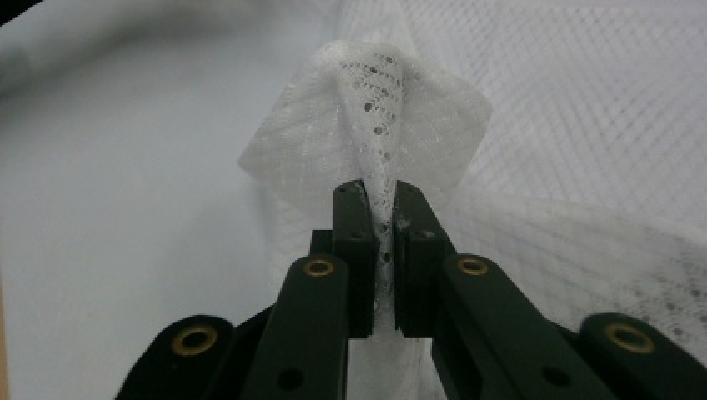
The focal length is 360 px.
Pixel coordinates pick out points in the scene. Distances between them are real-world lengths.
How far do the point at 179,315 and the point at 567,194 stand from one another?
17.9 centimetres

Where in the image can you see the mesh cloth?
[376,92]

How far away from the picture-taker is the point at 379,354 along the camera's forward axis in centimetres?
9.6

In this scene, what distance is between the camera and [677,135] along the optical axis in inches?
6.09

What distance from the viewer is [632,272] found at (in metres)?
0.13

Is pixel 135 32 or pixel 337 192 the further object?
pixel 135 32

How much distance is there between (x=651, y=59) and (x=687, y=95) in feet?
0.09

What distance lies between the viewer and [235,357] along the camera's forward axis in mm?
59

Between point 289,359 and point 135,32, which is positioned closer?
point 289,359

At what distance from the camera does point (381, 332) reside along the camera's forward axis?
9.5 centimetres

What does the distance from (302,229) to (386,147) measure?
6.6 centimetres

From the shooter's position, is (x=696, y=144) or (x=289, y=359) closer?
(x=289, y=359)

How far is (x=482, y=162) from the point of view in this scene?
167 mm

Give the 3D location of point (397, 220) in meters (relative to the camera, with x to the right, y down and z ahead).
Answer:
(0.011, 0.005, 0.089)

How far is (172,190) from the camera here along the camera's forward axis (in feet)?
0.66

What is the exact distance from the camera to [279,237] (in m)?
0.17

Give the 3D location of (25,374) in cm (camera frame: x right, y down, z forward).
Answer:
(-15.2, 8.1, 16.8)

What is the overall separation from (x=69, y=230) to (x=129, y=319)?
3.01 inches
